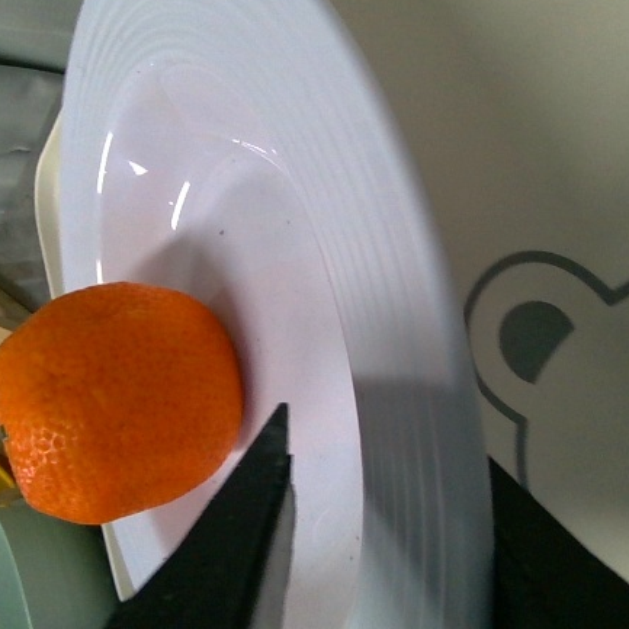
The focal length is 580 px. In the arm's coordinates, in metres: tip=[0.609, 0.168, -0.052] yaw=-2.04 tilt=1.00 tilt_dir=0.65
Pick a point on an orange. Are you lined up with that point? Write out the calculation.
Orange: pixel (118, 390)
Spot straight below the gripper: (474, 382)
Error right in the image ≈ -0.068 m
Error up in the image ≈ -0.011 m
Image right, in the arm's axes = (cos(yaw), sin(yaw)) = (cos(-2.04), sin(-2.04)) = (-0.452, -0.892)
Image up, in the arm's axes = (-sin(yaw), cos(yaw)) = (0.892, -0.452)
Move = error right · image right + error up · image up = -0.068 · (-0.452, -0.892) + (-0.011) · (0.892, -0.452) = (0.021, 0.066) m
New position = tip + move = (0.609, 0.168) + (0.021, 0.066) = (0.630, 0.234) m
Distance to move = √(0.021² + 0.066²) = 0.069 m
Lined up (within 0.02 m)? 0.069 ≥ 0.02, so no
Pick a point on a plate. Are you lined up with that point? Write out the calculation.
Plate: pixel (234, 172)
Spot straight below the gripper: (474, 382)
Error right in the image ≈ -0.078 m
Error up in the image ≈ 0.046 m
Image right, in the arm's axes = (cos(yaw), sin(yaw)) = (cos(-2.04), sin(-2.04)) = (-0.452, -0.892)
Image up, in the arm's axes = (-sin(yaw), cos(yaw)) = (0.892, -0.452)
Move = error right · image right + error up · image up = -0.078 · (-0.452, -0.892) + 0.046 · (0.892, -0.452) = (0.076, 0.049) m
New position = tip + move = (0.609, 0.168) + (0.076, 0.049) = (0.685, 0.217) m
Distance to move = √(0.076² + 0.049²) = 0.090 m
Lined up (within 0.02 m)? 0.090 ≥ 0.02, so no
